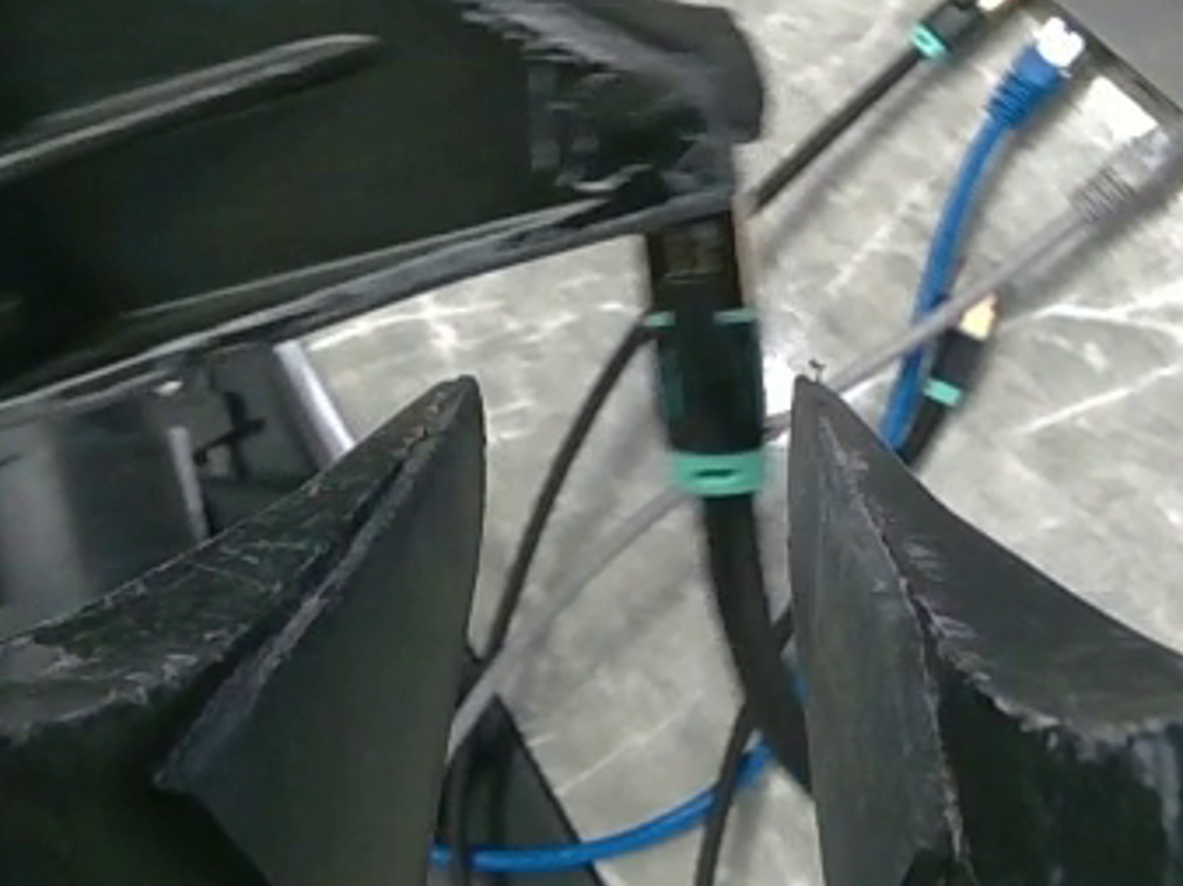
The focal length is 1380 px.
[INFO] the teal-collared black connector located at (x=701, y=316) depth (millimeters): 139
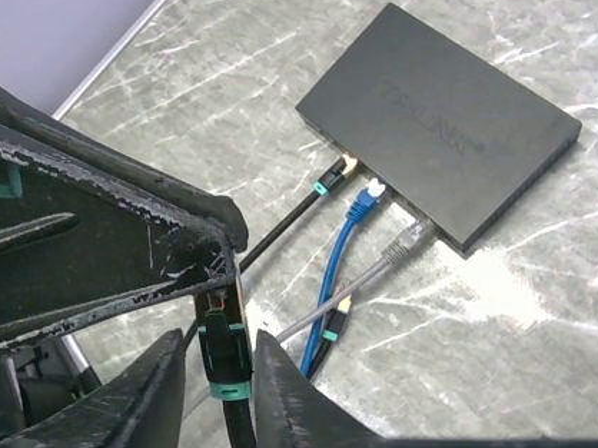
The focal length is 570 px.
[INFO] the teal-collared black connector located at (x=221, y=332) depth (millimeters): 135
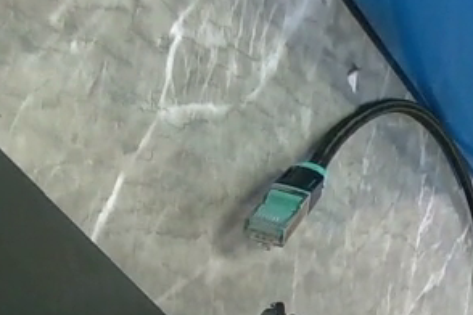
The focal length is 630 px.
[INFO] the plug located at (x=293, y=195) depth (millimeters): 184
